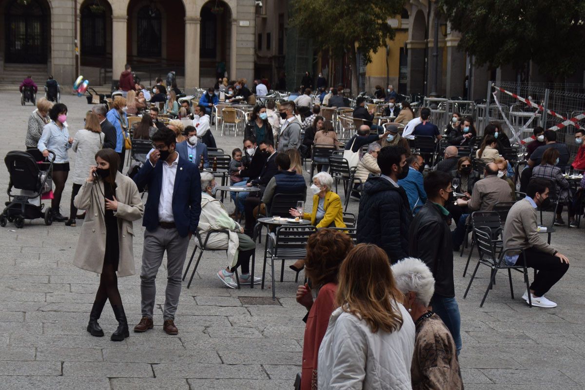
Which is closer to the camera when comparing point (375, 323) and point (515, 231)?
point (375, 323)

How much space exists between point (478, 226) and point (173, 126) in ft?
15.7

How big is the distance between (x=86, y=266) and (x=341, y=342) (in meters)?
3.81

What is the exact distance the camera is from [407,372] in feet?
12.1

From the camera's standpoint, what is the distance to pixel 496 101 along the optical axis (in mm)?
20344

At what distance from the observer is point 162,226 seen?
710cm

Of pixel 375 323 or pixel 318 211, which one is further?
pixel 318 211

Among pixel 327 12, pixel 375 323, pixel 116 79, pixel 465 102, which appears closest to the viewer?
pixel 375 323

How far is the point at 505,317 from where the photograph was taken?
8.55m

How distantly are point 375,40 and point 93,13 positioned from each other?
66.1 feet

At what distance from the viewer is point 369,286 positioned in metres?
3.72

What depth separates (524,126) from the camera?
18719mm

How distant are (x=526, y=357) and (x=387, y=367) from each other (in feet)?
13.2

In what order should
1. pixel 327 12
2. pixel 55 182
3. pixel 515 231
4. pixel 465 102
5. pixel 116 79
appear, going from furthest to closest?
1. pixel 116 79
2. pixel 327 12
3. pixel 465 102
4. pixel 55 182
5. pixel 515 231

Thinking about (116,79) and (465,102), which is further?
(116,79)

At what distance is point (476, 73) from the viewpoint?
31.1m

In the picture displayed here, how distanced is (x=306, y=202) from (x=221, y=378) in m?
8.34

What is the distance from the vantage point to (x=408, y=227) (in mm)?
6371

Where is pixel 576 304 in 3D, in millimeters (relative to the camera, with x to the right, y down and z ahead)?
(3031, 1168, 9219)

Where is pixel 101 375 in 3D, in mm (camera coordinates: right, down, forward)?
(-1369, 1292, 6195)

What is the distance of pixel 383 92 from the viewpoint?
3631 cm

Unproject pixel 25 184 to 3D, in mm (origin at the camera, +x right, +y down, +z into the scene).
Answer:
(-3525, -145, 11406)

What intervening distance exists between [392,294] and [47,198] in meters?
8.96
